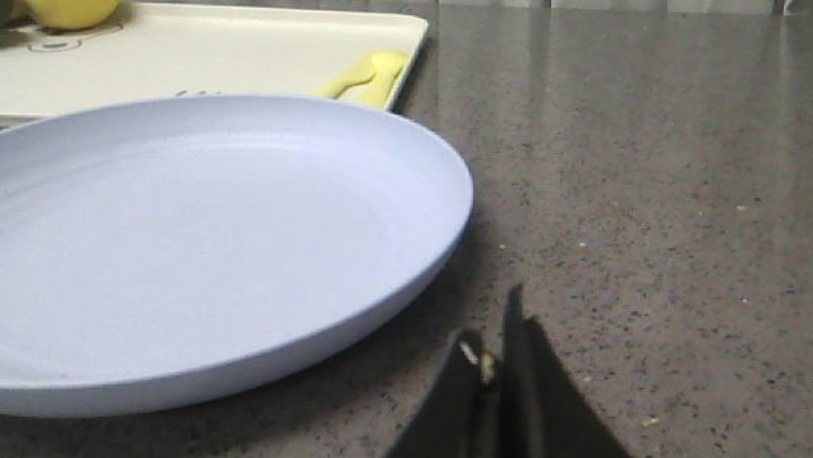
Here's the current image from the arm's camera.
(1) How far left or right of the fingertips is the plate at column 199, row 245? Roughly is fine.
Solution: left by 122 mm
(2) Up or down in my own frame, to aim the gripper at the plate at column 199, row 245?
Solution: down
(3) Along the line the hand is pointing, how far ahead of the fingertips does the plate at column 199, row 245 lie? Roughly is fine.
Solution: around 183 mm
